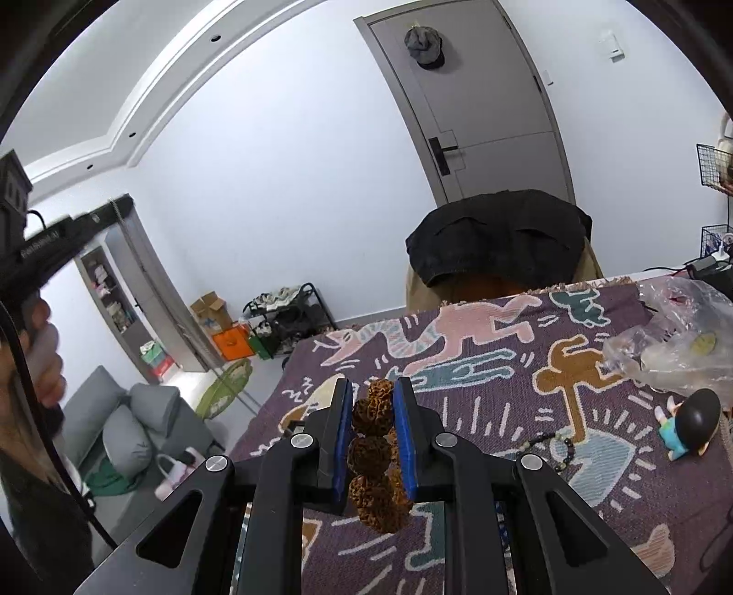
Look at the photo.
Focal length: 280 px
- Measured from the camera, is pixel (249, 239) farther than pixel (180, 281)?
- no
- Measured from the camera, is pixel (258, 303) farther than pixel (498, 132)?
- yes
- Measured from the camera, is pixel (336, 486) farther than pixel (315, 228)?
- no
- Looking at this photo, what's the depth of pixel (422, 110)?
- 126 centimetres
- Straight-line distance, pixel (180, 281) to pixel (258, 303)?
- 112 centimetres
